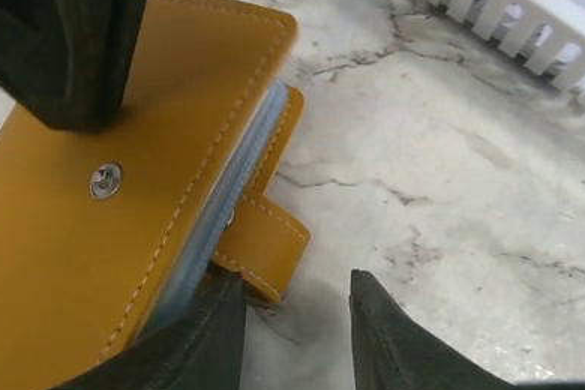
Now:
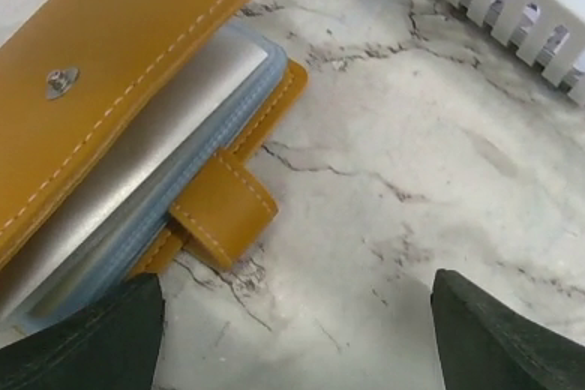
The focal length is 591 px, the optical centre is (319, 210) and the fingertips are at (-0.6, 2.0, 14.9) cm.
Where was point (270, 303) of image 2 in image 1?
[295, 319]
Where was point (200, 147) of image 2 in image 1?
[227, 196]
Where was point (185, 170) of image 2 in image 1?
[217, 220]
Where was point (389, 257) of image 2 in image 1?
[400, 261]
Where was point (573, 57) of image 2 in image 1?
[556, 50]
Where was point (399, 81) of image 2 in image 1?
[389, 86]
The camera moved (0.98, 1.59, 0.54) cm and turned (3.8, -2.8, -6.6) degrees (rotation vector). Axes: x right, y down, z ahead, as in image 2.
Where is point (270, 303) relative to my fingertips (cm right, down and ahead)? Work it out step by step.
Same point in image 1: (295, 319)
Lens distortion: small
Without the rotation = (295, 319) rotated by (-3.8, 2.8, 6.6) degrees = (309, 358)
Parallax in y = 358 − 303 = 55 px
Pixels from centre = 358 − 210 = 148 px
Depth = (focal length × move down − pixels from centre × move ahead) ÷ parallax = (591 × 1.59 − 148 × 0.54) ÷ 55 = (939.69 − 79.92) ÷ 55 = 859.77 ÷ 55 = 15.6 cm
Right of the camera = (x − centre x) × depth ÷ focal length = (270 − 319) × 15.6 ÷ 591 = -1.3 cm
Down from the camera = (y − centre y) × depth ÷ focal length = (303 − 210) × 15.6 ÷ 591 = 2.5 cm
Offset = (right, down, depth) − fingertips = (-1.3, 2.5, 15.6) − (-0.6, 2.0, 14.9) = (-0.7, 0.5, 0.7) cm
Would the fingertips close on that exact spot? yes
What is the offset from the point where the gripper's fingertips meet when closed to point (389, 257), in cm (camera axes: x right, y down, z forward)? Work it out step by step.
Same point in image 1: (400, 261)
Lens distortion: small
Without the rotation = (400, 261) rotated by (-3.8, 2.8, 6.6) degrees = (422, 312)
Parallax in y = 312 − 257 = 55 px
Pixels from centre = 312 − 210 = 102 px
Depth = (focal length × move down − pixels from centre × move ahead) ÷ parallax = (591 × 1.59 − 102 × 0.54) ÷ 55 = (939.69 − 55.08) ÷ 55 = 884.61 ÷ 55 = 16.1 cm
Right of the camera = (x − centre x) × depth ÷ focal length = (389 − 319) × 16.1 ÷ 591 = 1.9 cm
Down from the camera = (y − centre y) × depth ÷ focal length = (257 − 210) × 16.1 ÷ 591 = 1.3 cm
Offset = (right, down, depth) − fingertips = (1.9, 1.3, 16.1) − (-0.6, 2.0, 14.9) = (2.5, -0.7, 1.2) cm
Would the fingertips close on that exact spot? maybe
